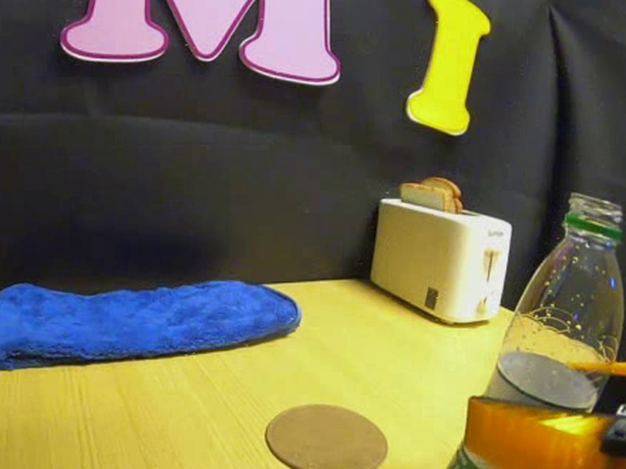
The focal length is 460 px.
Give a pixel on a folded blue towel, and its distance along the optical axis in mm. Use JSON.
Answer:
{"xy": [137, 323], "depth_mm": 481}

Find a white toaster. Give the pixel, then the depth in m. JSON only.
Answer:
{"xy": [440, 256], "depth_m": 0.649}

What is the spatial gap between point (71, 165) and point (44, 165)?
3.2 centimetres

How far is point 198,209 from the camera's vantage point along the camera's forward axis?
1.973ft

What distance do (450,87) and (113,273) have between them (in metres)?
0.671

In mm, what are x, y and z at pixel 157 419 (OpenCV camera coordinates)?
(-116, 164, 317)

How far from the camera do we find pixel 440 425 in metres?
0.374

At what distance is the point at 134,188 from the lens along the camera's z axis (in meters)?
0.540

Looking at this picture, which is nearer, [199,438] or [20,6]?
[199,438]

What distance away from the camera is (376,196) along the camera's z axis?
76.6cm

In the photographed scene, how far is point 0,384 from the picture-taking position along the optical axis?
0.318 m

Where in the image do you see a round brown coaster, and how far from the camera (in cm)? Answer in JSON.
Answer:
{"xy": [327, 441], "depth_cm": 32.4}

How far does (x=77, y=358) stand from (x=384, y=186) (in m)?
0.563

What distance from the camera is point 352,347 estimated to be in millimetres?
526

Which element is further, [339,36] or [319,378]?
[339,36]

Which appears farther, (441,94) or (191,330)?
(441,94)

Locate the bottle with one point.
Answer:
(561, 307)

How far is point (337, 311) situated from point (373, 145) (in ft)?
0.974

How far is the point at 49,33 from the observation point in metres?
0.415

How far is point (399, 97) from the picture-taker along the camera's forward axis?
28.16 inches

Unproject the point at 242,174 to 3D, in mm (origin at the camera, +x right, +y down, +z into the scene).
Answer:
(-91, -93, 621)
